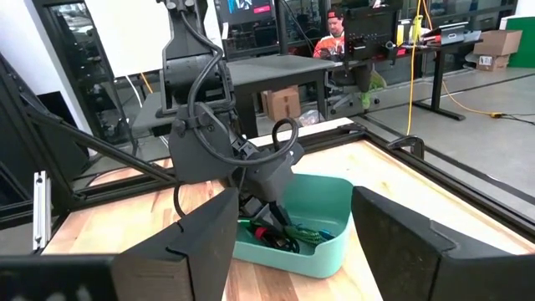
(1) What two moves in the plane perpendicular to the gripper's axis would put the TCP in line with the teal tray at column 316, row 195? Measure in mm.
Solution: 60 millimeters to the right / 171 millimeters down
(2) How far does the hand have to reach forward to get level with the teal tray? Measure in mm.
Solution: 297 millimeters
